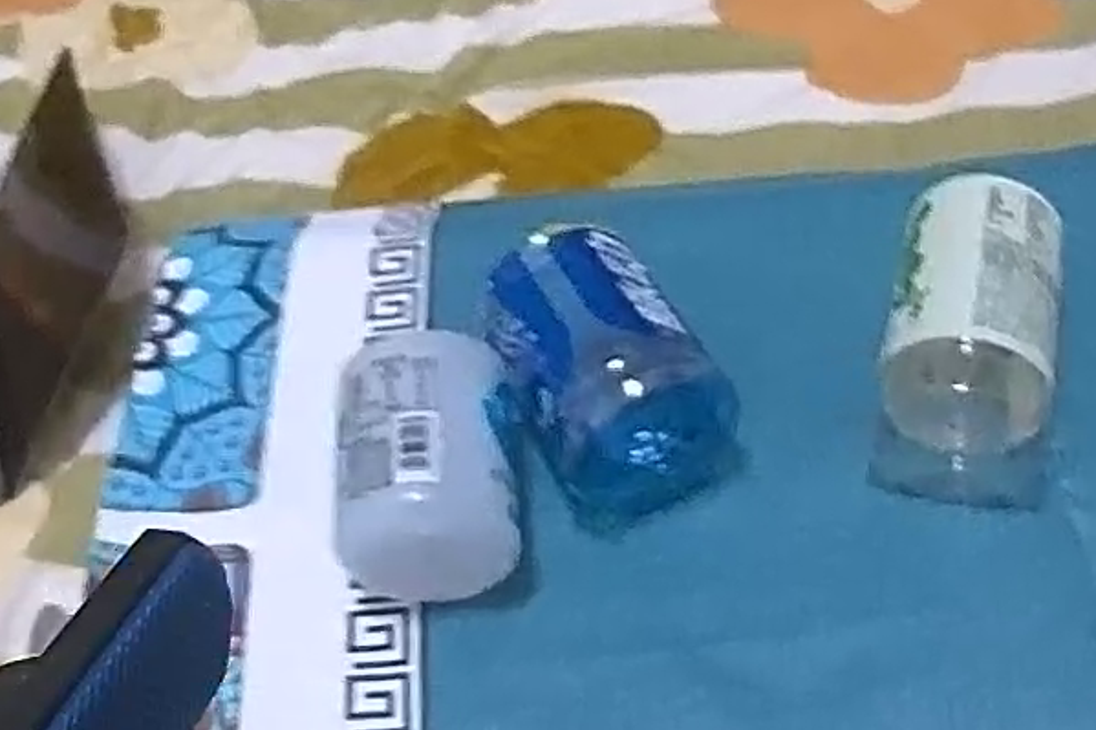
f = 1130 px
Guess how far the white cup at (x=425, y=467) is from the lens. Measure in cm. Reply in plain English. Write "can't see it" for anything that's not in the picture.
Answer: 33.2 centimetres.
